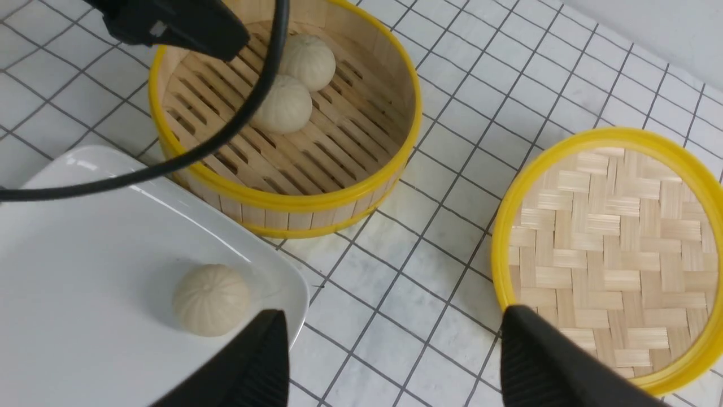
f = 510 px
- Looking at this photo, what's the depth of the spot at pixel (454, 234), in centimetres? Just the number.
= 45.6
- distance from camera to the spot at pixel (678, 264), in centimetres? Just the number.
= 43.2
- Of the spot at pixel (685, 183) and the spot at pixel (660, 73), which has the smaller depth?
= spot at pixel (685, 183)
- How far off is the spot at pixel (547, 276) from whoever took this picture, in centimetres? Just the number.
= 43.1
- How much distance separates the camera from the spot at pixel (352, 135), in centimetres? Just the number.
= 45.7
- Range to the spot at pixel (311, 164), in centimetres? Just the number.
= 43.5
